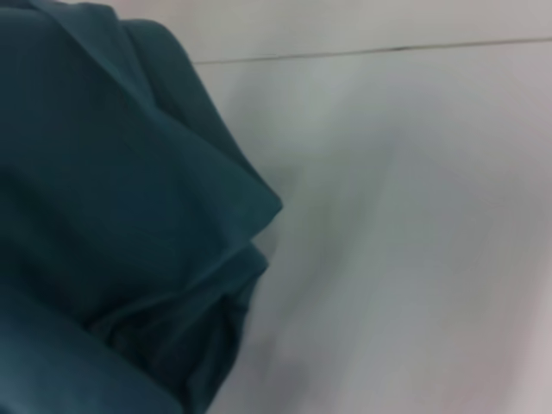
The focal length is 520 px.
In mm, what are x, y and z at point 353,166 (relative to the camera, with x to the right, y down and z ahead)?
(56, -33, 404)

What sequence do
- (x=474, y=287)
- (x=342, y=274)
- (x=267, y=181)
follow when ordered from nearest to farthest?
(x=474, y=287) < (x=342, y=274) < (x=267, y=181)

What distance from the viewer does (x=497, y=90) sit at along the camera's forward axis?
37.6cm

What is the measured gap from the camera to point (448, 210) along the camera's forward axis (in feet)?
1.141

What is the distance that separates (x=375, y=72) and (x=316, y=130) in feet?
0.229

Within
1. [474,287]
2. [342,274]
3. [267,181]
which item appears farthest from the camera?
[267,181]

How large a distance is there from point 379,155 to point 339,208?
51 mm

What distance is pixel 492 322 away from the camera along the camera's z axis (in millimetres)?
300

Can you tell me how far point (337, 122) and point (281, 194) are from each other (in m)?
0.077

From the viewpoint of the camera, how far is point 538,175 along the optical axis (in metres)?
0.329

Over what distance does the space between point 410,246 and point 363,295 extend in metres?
0.045

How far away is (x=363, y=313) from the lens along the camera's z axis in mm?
340

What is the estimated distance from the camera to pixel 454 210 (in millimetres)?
345

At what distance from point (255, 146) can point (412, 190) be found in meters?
0.161

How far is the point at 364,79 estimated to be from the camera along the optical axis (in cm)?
44.6

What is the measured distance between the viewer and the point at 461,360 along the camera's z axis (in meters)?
0.297

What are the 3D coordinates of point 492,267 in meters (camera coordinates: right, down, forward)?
(0.126, 0.035, 0.314)

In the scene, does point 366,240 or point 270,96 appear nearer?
point 366,240

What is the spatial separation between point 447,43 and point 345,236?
0.595 feet

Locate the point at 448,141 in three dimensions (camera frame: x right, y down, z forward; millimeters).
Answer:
(119, -49, 375)

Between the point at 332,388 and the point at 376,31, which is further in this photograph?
the point at 376,31

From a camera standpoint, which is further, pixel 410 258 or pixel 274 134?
pixel 274 134

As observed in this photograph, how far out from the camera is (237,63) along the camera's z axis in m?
0.550
